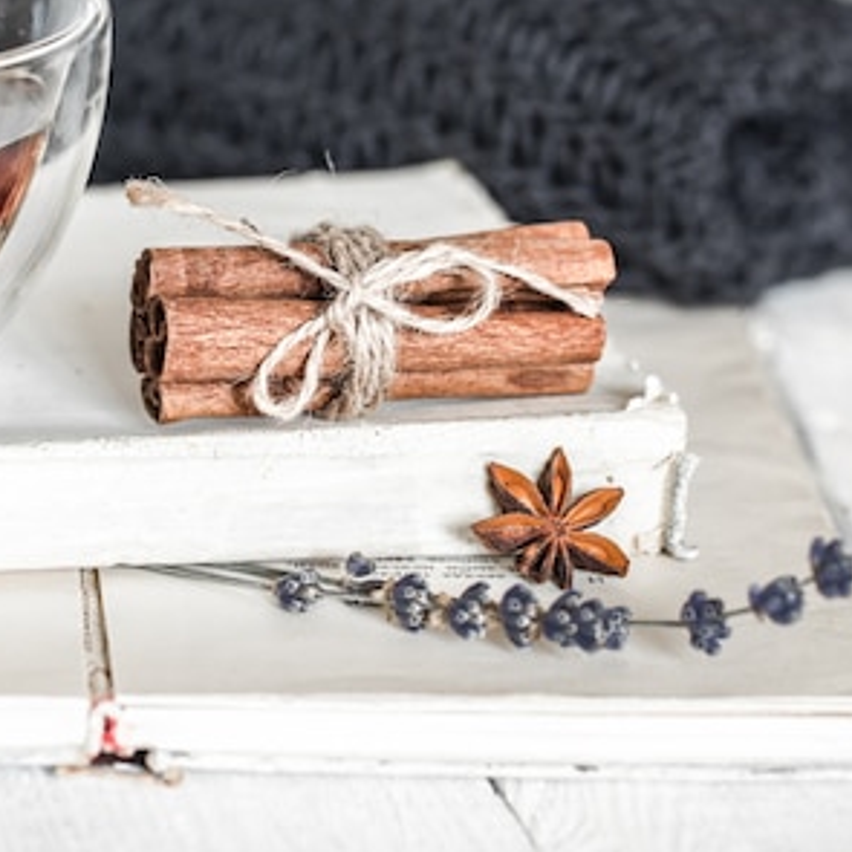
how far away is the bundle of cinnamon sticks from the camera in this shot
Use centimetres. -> The bundle of cinnamon sticks lies at roughly 56.7 cm from the camera.
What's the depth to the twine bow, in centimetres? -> The estimated depth of the twine bow from the camera is 55.6 cm.
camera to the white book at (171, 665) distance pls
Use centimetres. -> The white book at (171, 665) has a depth from the camera of 52.9 cm.
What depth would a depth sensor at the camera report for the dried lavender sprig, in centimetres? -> Judging by eye, the dried lavender sprig is 53.7 cm from the camera.
